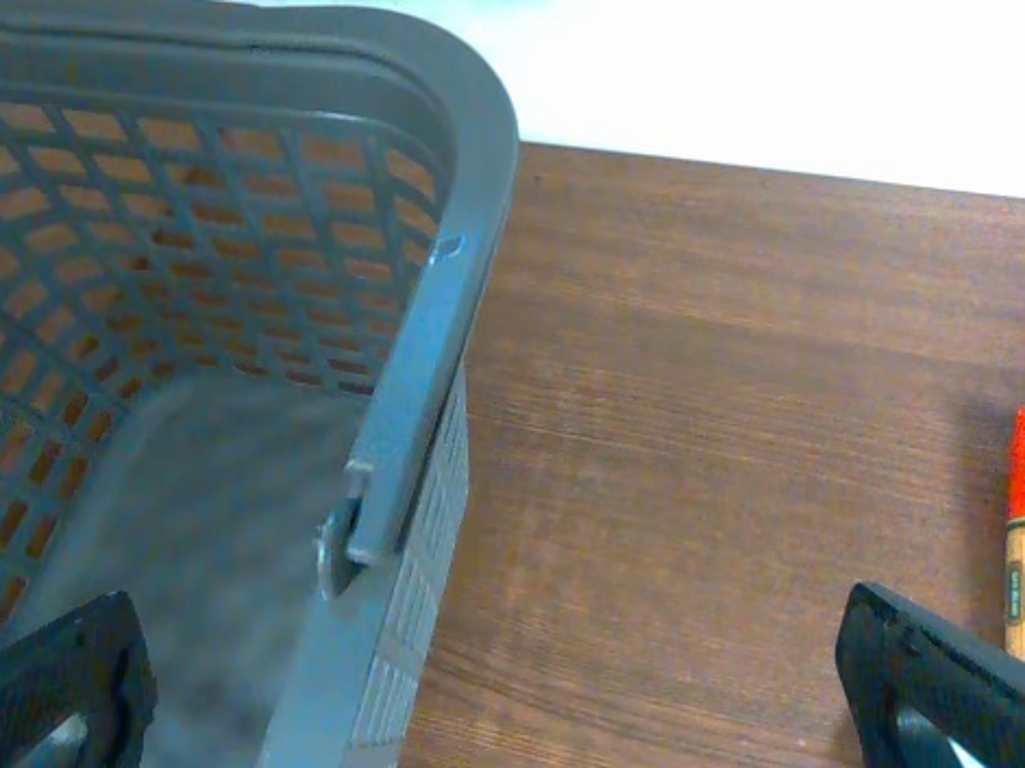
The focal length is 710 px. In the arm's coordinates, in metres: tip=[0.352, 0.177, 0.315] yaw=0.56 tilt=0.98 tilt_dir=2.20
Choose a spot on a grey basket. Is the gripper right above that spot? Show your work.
Grey basket: at (142, 192)
Where the gripper would land: (559, 739)
Offset right in the picture ≈ -0.182 m
Offset up in the picture ≈ 0.222 m
Picture right, in the arm's axes = (cos(yaw), sin(yaw)) = (cos(0.56), sin(0.56)) = (0.847, 0.531)
Picture up, in the arm's axes = (-sin(yaw), cos(yaw)) = (-0.531, 0.847)
Move = offset right × picture right + offset up × picture up = -0.182 × (0.847, 0.531) + 0.222 × (-0.531, 0.847) = (-0.272, 0.091) m
Target = tip + move = (0.352, 0.177) + (-0.272, 0.091) = (0.080, 0.268) m
Distance to move = √((-0.272)² + 0.091²) = 0.287 m
Lined up (within 0.02 m)? 0.287 ≥ 0.02, so no
